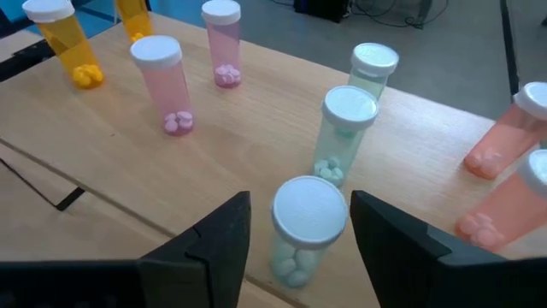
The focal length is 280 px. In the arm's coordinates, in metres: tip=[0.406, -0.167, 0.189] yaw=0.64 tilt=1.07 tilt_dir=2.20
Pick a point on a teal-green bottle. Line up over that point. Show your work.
Teal-green bottle: at (306, 224)
Spot straight below the gripper: (306, 201)
Error right in the image ≈ -0.002 m
Error up in the image ≈ -0.016 m
Image right, in the arm's axes = (cos(yaw), sin(yaw)) = (cos(0.64), sin(0.64)) = (0.802, 0.597)
Image up, in the arm's axes = (-sin(yaw), cos(yaw)) = (-0.597, 0.802)
Move = error right × image right + error up × image up = -0.002 × (0.802, 0.597) + (-0.016) × (-0.597, 0.802) = (0.008, -0.014) m
Target = tip + move = (0.406, -0.167) + (0.008, -0.014) = (0.414, -0.181) m
Distance to move = √(0.008² + (-0.014)²) = 0.016 m
Lined up to begin with (within 0.02 m)? 0.016 < 0.02, so yes
